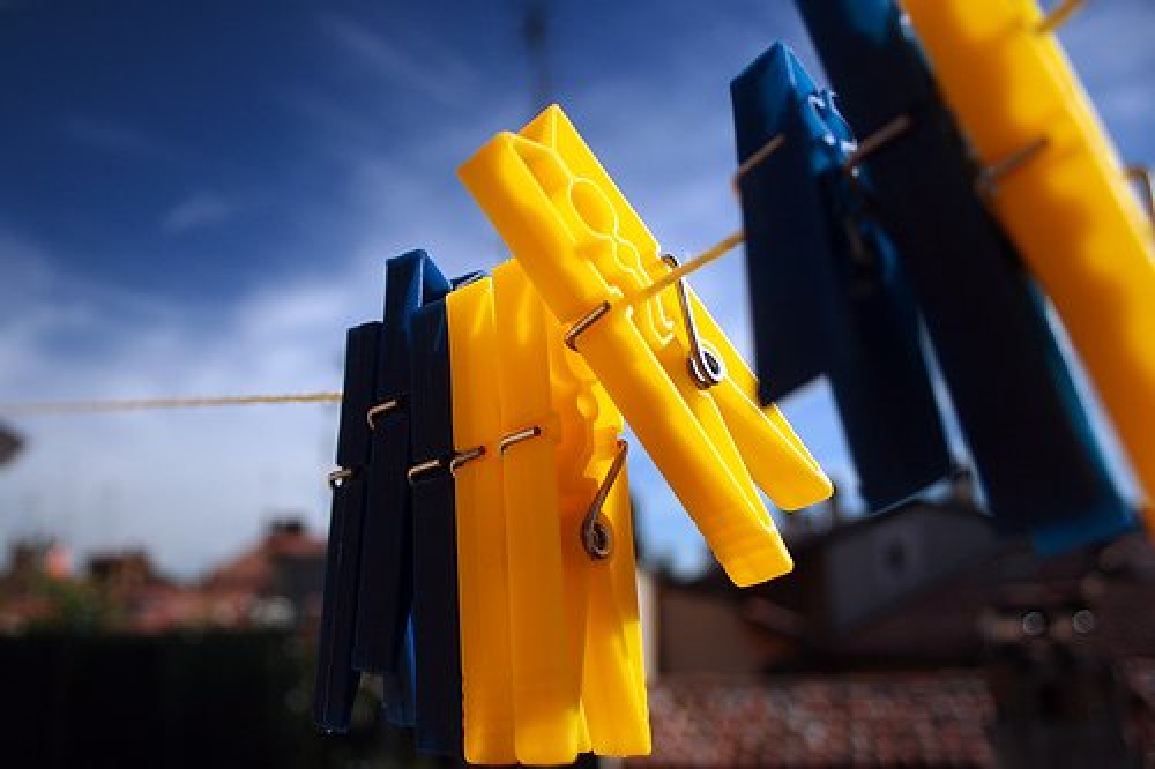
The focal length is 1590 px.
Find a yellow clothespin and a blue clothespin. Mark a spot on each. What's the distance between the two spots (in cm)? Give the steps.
Yellow clothespin: pixel (541, 541), depth ≈ 22.9 cm
Blue clothespin: pixel (433, 541), depth ≈ 24.4 cm
Offset across the image ≈ 1.7 cm
Depth offset = 24.4 - 22.9 = 1.5 cm
Distance = √(offset across the image² + depth offset²) = √(1.7² + 1.5²) = 2.3 cm
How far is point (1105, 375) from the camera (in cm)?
18.2
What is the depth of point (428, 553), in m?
0.24
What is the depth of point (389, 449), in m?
0.26
